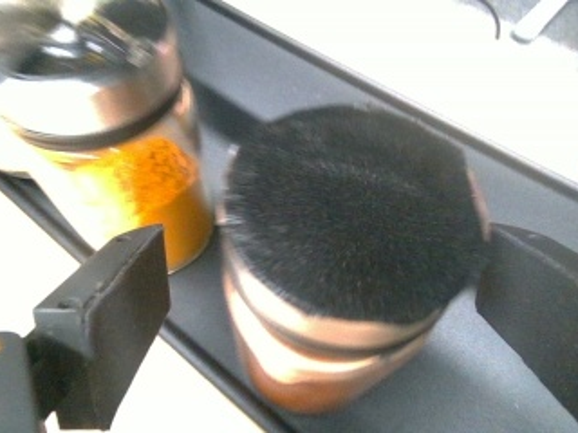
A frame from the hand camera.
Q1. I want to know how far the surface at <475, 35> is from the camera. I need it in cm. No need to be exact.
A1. 33

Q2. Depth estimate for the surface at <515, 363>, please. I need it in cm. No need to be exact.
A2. 18

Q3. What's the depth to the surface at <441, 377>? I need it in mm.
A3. 178

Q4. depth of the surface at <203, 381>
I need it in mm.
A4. 175

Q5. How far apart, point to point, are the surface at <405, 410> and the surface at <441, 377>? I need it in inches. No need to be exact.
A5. 1

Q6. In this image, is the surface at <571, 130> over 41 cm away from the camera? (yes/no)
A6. no

